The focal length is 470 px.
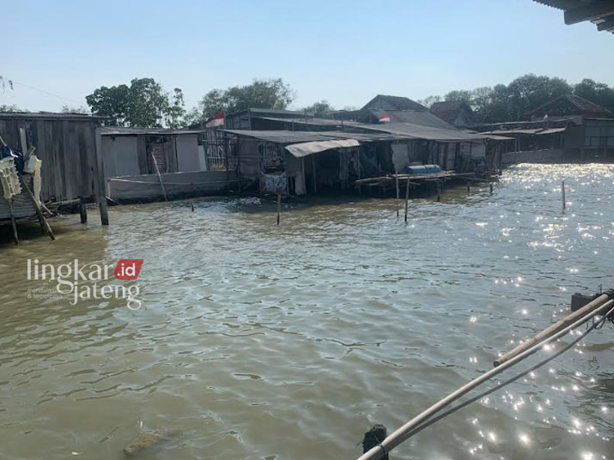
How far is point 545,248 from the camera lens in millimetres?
12432

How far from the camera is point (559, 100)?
48662 mm

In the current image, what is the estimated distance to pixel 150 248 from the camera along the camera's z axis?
13.0m

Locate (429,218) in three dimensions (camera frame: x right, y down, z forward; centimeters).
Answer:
(454, -43, 1749)

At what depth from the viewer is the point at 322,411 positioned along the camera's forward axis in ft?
16.7

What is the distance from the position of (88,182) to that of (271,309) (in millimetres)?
10151

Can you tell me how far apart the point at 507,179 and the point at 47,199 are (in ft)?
88.6

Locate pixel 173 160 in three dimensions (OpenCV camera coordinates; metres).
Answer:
(-7.31, -3.80, 26.08)

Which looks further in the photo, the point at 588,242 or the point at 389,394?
the point at 588,242

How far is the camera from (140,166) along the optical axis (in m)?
24.7

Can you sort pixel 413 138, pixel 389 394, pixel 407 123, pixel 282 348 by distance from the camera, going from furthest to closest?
pixel 407 123 → pixel 413 138 → pixel 282 348 → pixel 389 394

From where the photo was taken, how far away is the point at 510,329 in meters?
7.12

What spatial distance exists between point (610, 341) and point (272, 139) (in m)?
17.6

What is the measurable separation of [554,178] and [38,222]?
29.1 meters

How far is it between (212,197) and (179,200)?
5.57 feet

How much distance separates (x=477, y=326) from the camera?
7254 mm

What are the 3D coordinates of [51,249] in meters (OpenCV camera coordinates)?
(-6.87, 0.52, 12.76)

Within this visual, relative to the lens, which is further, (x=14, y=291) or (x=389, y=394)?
(x=14, y=291)

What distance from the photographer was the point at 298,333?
712 centimetres

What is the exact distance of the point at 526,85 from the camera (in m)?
60.3

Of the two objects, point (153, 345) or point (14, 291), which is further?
point (14, 291)

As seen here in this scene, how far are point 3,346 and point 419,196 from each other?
20.9 meters

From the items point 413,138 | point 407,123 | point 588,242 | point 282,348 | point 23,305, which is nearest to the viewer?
point 282,348
